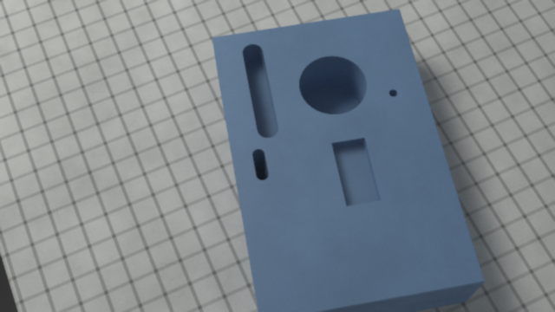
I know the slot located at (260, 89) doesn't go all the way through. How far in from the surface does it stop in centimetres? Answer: 2
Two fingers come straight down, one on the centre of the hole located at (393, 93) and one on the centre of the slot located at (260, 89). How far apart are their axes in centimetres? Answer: 9
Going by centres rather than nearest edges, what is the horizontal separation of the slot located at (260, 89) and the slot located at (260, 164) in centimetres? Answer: 6
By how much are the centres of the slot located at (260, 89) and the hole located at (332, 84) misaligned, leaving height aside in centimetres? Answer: 5
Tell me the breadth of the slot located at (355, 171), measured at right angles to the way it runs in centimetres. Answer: 2
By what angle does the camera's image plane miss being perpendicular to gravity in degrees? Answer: 25
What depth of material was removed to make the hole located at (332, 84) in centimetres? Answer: 4
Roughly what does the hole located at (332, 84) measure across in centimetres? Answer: 5
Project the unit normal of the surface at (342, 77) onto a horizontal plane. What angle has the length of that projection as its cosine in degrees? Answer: 0
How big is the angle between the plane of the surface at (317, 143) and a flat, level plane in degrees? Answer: 0
